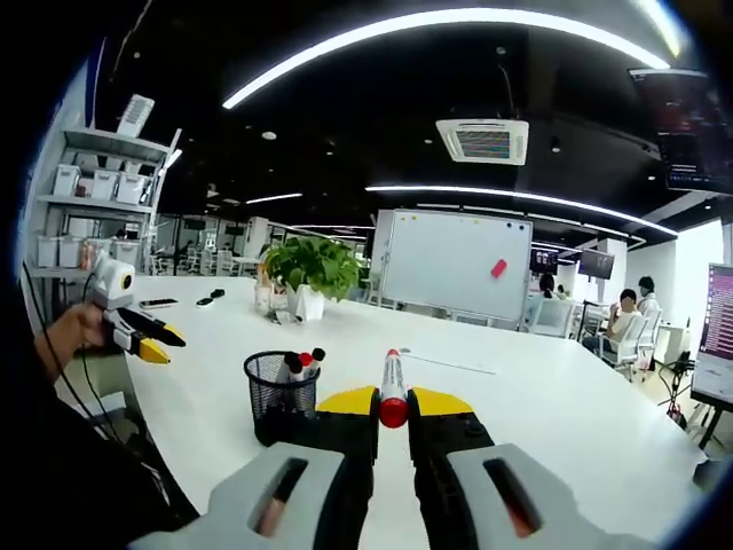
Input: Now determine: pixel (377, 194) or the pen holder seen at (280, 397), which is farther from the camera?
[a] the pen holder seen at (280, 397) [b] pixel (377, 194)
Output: b
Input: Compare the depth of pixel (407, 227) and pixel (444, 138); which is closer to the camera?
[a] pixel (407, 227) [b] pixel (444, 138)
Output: a
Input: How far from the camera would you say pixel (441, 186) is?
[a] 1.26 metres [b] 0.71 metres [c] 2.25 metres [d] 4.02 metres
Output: d
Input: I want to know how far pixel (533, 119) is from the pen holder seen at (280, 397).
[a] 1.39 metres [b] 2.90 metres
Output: b
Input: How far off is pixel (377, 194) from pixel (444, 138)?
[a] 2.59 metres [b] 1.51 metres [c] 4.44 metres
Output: a
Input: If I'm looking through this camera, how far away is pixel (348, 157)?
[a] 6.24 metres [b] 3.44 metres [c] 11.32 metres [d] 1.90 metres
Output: b
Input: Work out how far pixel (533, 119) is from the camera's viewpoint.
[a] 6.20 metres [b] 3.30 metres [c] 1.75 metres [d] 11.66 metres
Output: c
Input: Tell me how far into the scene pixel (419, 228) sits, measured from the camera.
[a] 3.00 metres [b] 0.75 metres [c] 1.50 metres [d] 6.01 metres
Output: c
